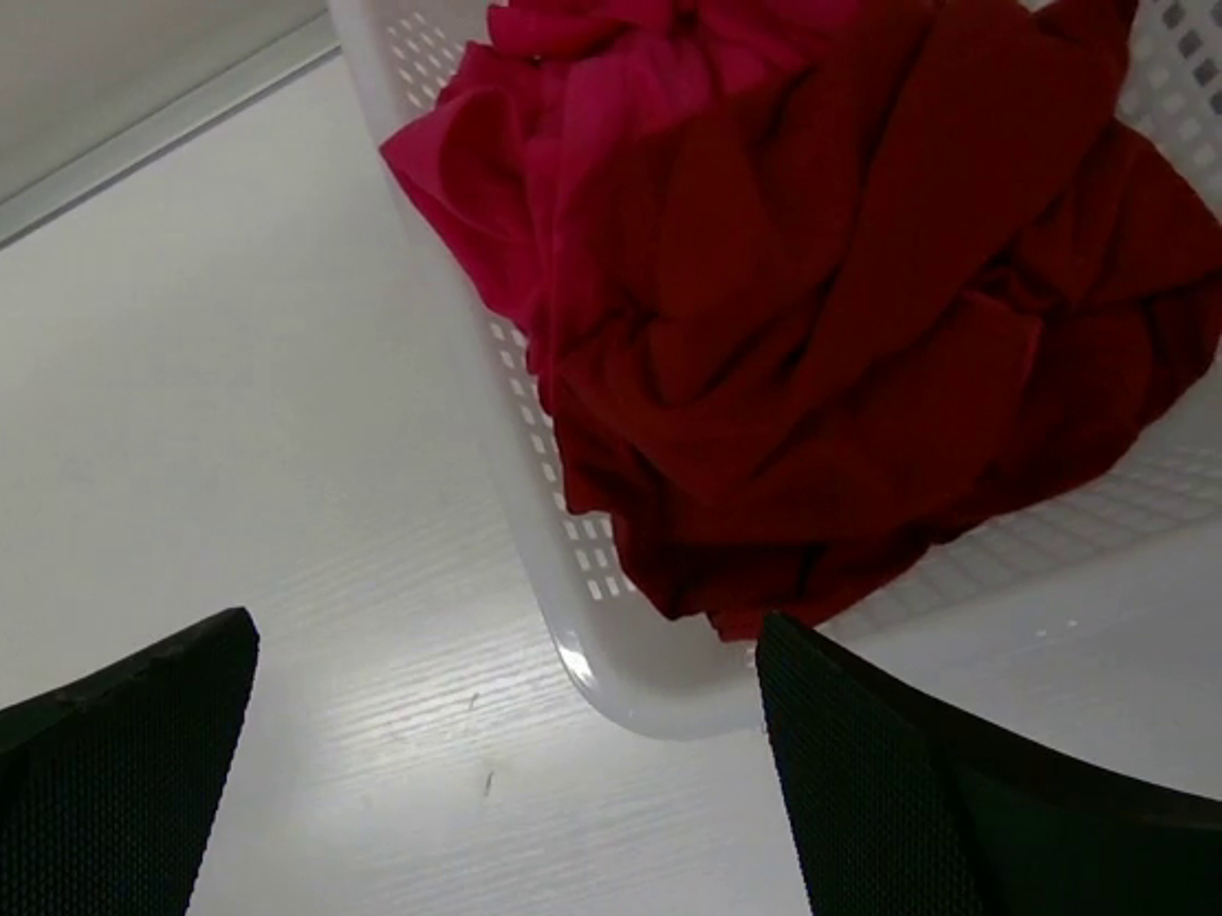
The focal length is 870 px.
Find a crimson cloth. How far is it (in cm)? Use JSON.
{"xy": [921, 287], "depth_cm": 24.5}
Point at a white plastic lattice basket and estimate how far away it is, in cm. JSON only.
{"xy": [661, 677], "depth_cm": 26.3}
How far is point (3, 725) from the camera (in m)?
0.094
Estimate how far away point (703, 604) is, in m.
0.283
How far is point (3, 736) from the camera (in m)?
0.091
